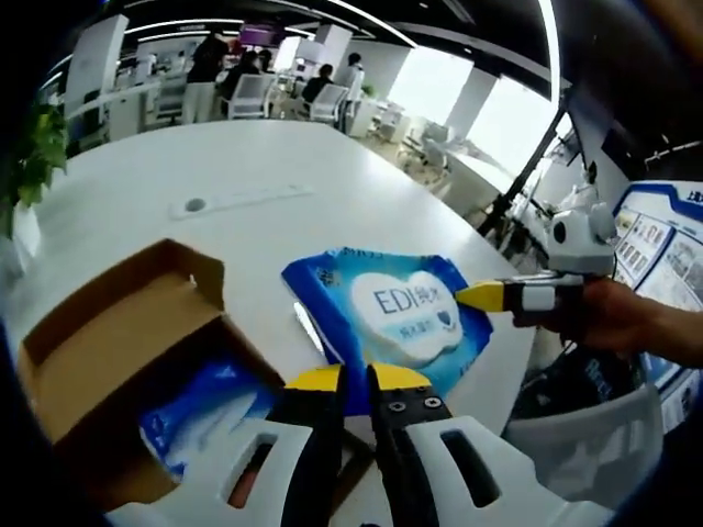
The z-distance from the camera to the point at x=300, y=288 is 12.4cm.
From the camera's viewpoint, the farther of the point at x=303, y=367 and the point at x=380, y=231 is the point at x=380, y=231.
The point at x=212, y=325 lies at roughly 14.4cm from the camera.
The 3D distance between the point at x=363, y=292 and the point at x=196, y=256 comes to 15.1cm.
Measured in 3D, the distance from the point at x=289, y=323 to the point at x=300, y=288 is 15.7cm.
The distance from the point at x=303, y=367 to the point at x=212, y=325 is 12.0cm.
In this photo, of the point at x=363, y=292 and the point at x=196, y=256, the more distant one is the point at x=196, y=256.
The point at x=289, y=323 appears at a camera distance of 26.1cm.
